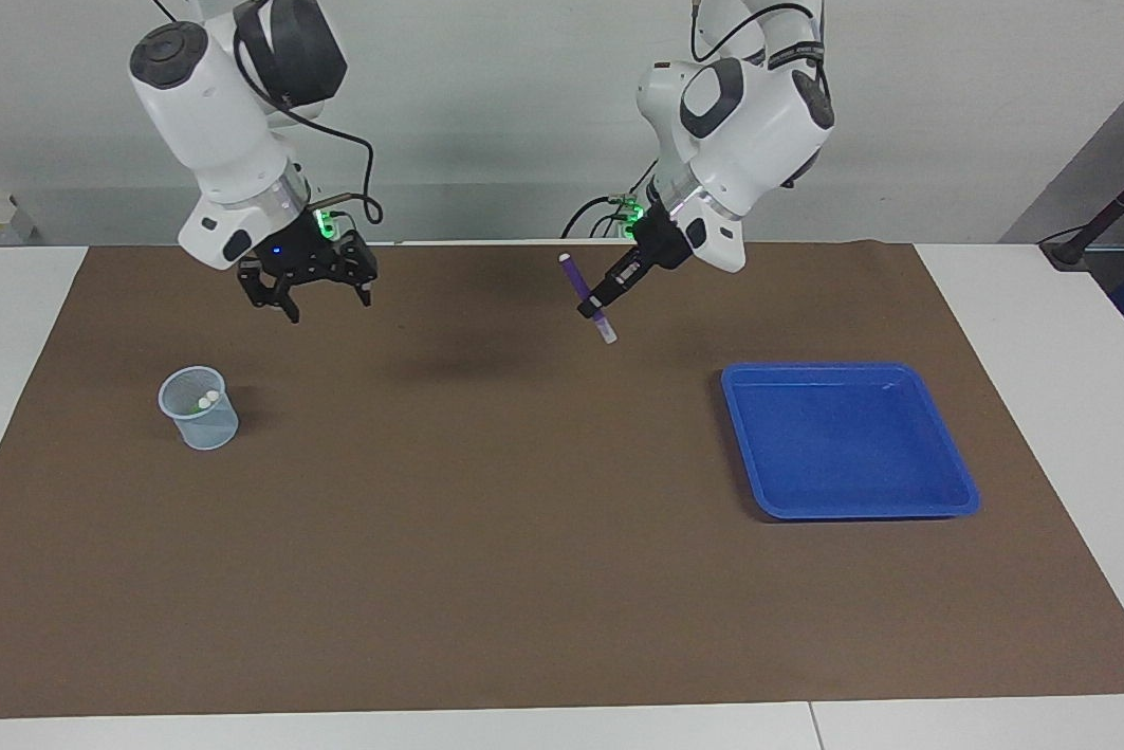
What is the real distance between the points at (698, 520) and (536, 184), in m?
1.26
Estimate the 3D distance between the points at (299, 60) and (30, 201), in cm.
171.1
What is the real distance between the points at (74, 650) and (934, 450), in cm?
123.5
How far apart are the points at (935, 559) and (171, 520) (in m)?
1.07
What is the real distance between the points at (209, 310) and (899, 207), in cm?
203.7
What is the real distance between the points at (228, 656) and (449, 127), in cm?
139.7
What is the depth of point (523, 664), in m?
0.82
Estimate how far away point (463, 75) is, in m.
1.63
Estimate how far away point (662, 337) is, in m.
1.12
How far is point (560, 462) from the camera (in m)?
0.98
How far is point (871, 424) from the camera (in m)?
1.03
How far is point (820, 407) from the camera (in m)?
1.04
